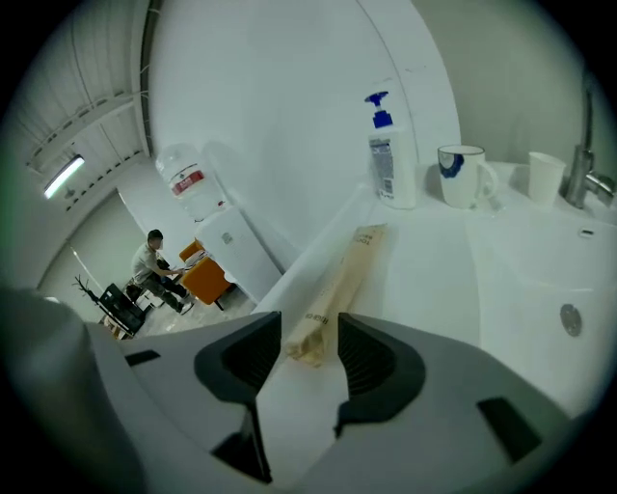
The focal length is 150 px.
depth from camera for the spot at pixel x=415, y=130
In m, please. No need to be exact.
about 0.21 metres
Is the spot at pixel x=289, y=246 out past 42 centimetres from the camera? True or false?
true
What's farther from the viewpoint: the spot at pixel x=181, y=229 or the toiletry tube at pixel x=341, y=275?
the spot at pixel x=181, y=229
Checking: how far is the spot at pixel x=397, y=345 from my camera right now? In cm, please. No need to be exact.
about 5 centimetres
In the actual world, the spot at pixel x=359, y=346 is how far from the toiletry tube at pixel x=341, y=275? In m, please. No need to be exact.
about 0.10 metres
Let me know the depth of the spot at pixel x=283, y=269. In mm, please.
about 1056 millimetres
